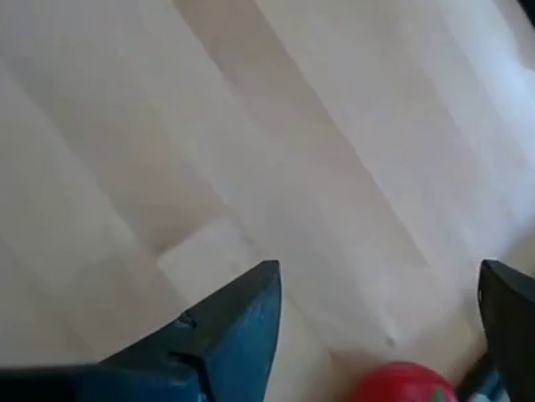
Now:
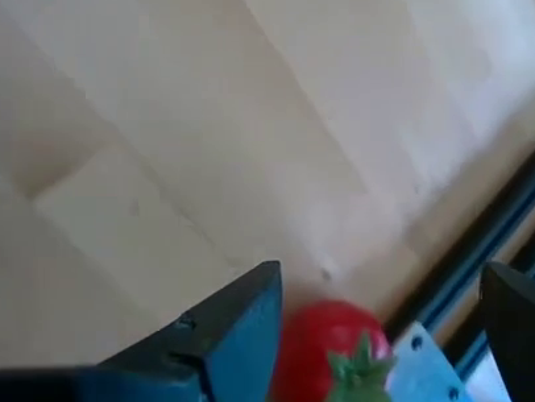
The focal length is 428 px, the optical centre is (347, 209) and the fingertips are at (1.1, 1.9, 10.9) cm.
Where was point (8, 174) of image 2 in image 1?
[142, 236]
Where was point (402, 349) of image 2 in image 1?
out of view
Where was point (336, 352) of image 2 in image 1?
out of view
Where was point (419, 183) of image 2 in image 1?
[470, 261]
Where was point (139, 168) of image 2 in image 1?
[239, 233]
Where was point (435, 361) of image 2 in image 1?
out of view
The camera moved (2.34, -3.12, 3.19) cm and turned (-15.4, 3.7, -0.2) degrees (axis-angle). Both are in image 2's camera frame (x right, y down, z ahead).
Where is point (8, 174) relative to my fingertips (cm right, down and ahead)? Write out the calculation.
In image 1: (142, 236)
Lens distortion: small
Without the rotation = (142, 236) rotated by (15.4, -3.7, 0.2) degrees = (102, 118)
Disparity in x = 102 - 8 = 94 px
Pixels from centre = 102 - 347 = -245 px
Depth = (focal length * move right - pixels from centre * move ahead) / disparity = (428 * 2.34 - (-245) * 3.19) / 94 = (1001.52 - (-781.55)) / 94 = 1783.07 / 94 = 19.0 cm
Right of the camera ≈ -15.3 cm
Down from the camera ≈ -1.6 cm
From the fingertips = (right, down, depth) - fingertips = (-15.3, -1.6, 19.0) - (1.1, 1.9, 10.9) = (-16.4, -3.5, 8.1) cm
Would the fingertips close on that exact spot? no
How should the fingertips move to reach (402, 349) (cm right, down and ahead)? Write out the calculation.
In image 1: out of view, so can't triangulate
Depth ≈ 26.1 cm
Right of the camera = (x - centre x) * depth / focal length = (402 - 347) * 26.1 / 428 = 3.4 cm
Down from the camera = (y - centre y) * depth / focal length = (349 - 209) * 26.1 / 428 = 8.5 cm
From the fingertips = (right, down, depth) - fingertips = (3.4, 8.5, 26.1) - (1.1, 1.9, 10.9) = (2.3, 6.6, 15.2) cm
Would the fingertips close on that exact spot? no
